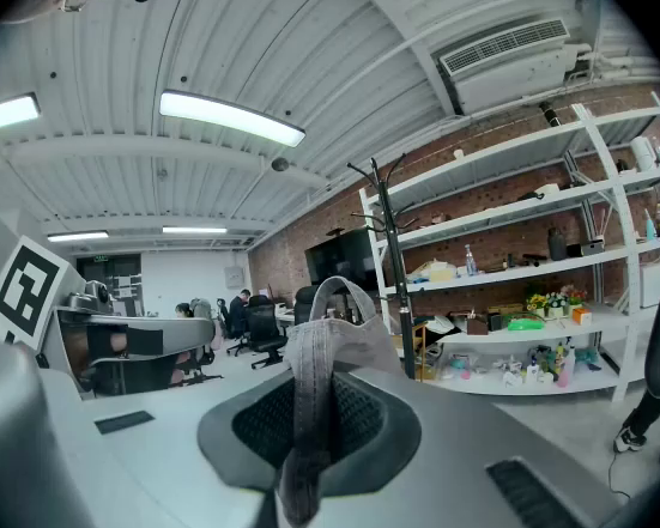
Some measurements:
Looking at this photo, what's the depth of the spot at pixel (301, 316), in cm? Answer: 175.1
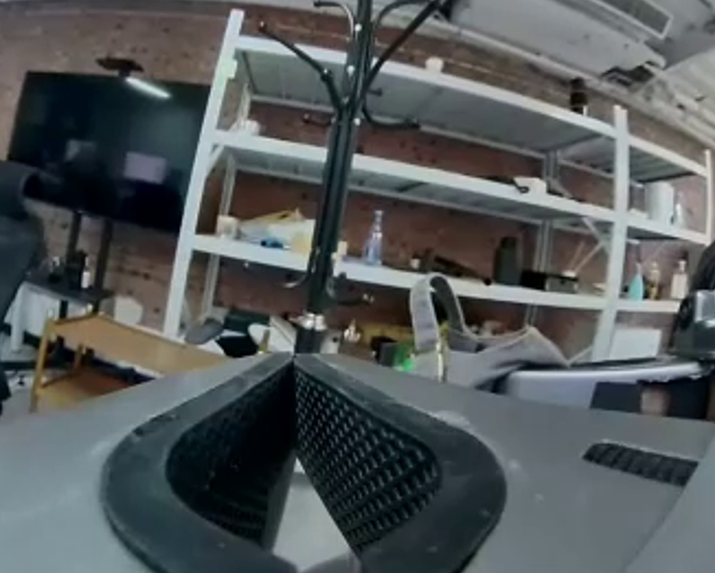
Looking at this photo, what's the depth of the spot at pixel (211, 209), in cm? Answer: 163.1
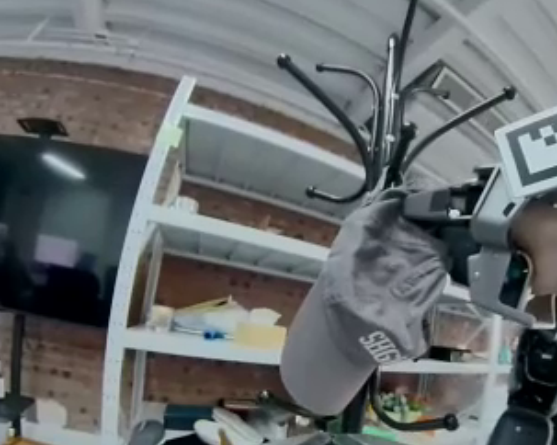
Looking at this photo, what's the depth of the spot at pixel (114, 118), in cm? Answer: 164.2
